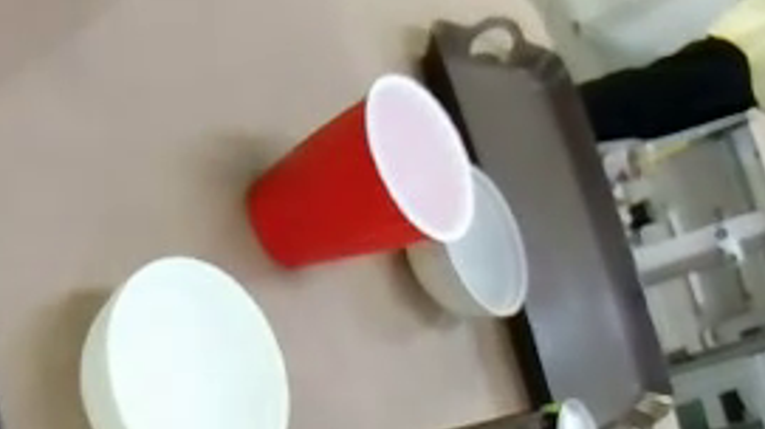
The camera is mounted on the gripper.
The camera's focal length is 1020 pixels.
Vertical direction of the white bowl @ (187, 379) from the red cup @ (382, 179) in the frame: down
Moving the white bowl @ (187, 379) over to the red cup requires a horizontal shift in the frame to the right.
